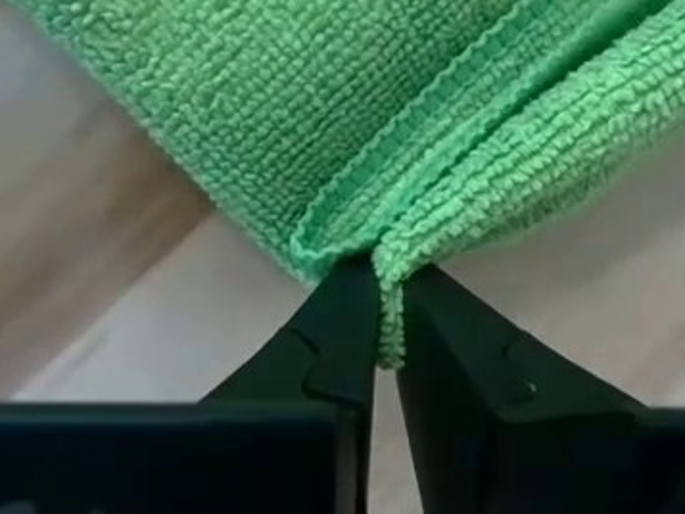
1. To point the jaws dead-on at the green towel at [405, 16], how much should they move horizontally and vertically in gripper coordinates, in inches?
Right 0.1 inches / up 1.8 inches
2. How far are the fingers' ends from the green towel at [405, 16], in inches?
Around 1.8 inches
